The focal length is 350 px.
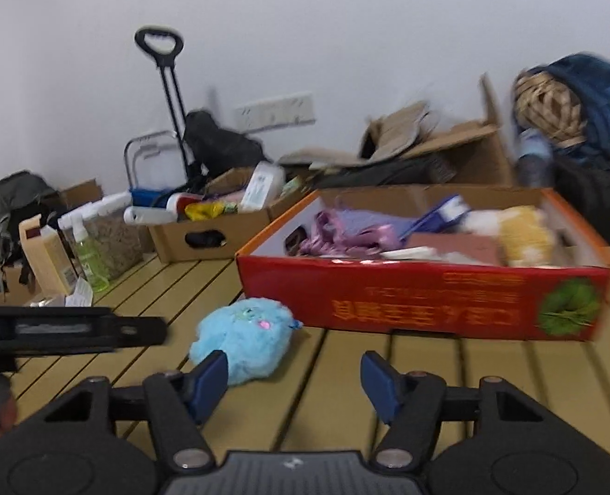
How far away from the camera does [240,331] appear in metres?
0.252

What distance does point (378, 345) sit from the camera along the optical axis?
268 mm

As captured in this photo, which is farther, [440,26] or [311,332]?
[440,26]

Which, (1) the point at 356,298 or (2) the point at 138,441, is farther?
(1) the point at 356,298

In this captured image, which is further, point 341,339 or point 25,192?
point 25,192

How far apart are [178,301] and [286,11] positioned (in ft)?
2.940

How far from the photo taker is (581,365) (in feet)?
0.620

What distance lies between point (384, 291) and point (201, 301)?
226mm

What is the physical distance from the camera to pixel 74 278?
497 mm

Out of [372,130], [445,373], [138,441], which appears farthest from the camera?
[372,130]

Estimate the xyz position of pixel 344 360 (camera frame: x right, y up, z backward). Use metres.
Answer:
(0.031, -0.088, -0.259)

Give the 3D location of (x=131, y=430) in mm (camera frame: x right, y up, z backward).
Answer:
(-123, -127, -196)

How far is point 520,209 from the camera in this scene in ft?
1.107

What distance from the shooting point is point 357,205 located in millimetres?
471

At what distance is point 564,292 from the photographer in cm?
20.0

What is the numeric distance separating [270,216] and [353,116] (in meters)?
0.610

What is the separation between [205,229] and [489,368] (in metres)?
0.401

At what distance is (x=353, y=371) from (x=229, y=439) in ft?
0.343

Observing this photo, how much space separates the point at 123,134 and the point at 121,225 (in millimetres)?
846

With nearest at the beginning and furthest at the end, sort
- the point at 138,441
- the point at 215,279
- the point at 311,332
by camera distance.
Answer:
1. the point at 138,441
2. the point at 311,332
3. the point at 215,279

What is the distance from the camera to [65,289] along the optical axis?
47.4 centimetres

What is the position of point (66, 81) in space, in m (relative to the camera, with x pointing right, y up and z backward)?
(-1.019, 0.752, -1.106)

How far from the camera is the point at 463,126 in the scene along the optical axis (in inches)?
29.57
